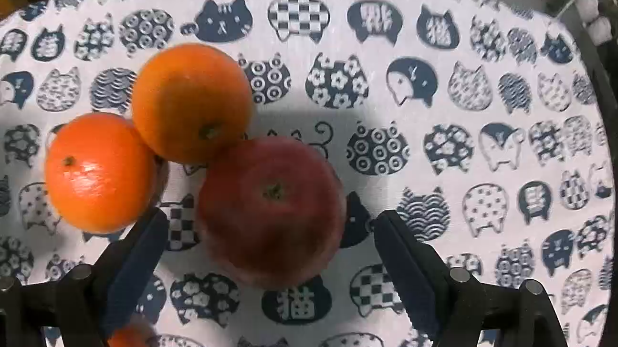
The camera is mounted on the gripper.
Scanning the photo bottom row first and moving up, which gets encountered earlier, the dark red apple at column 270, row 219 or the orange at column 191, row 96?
The dark red apple.

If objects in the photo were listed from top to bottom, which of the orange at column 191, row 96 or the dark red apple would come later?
The dark red apple.

